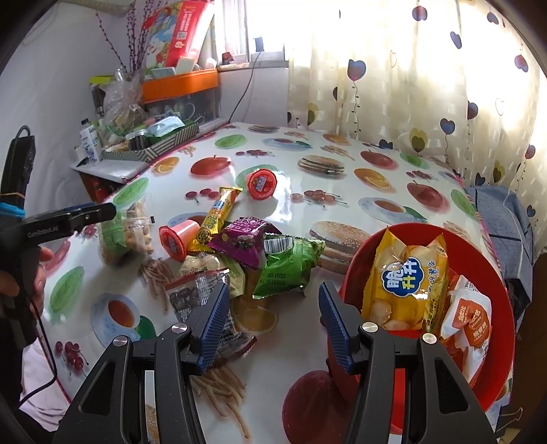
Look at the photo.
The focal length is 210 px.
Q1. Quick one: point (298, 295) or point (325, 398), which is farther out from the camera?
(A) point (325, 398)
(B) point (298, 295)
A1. (B) point (298, 295)

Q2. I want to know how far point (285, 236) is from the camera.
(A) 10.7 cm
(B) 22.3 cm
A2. (B) 22.3 cm

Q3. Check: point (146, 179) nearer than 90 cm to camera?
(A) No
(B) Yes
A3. (B) Yes

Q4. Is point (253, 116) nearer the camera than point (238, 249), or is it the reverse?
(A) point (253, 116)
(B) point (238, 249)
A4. (B) point (238, 249)

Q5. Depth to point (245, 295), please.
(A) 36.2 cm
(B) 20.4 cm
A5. (B) 20.4 cm

